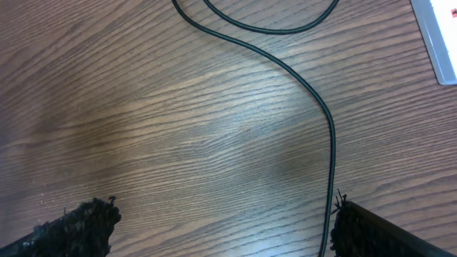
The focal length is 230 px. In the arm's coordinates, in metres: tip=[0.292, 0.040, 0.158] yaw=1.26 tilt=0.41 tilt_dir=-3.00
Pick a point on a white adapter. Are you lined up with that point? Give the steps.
White adapter: pixel (435, 11)
Where the gripper would land: (254, 149)
Offset right in the picture ≈ 0.154 m
Offset up in the picture ≈ 0.127 m
Picture right, in the arm's axes = (cos(yaw), sin(yaw)) = (cos(1.26), sin(1.26)) = (0.306, 0.952)
Picture up, in the arm's axes = (-sin(yaw), cos(yaw)) = (-0.952, 0.306)
Move = offset right × picture right + offset up × picture up = 0.154 × (0.306, 0.952) + 0.127 × (-0.952, 0.306) = (-0.074, 0.185) m
Target = tip + move = (0.292, 0.040) + (-0.074, 0.185) = (0.218, 0.225) m
Distance to move = √((-0.074)² + 0.185²) = 0.199 m
Lined up (within 0.02 m)? 0.199 ≥ 0.02, so no
